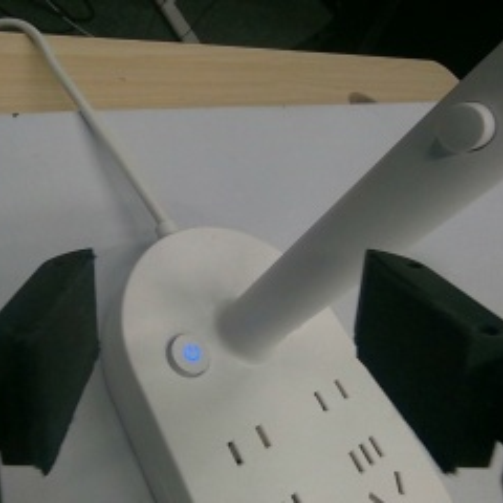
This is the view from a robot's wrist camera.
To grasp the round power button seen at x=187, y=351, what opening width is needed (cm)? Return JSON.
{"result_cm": 1.5}
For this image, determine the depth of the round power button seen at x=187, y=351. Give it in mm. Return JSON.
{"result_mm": 162}
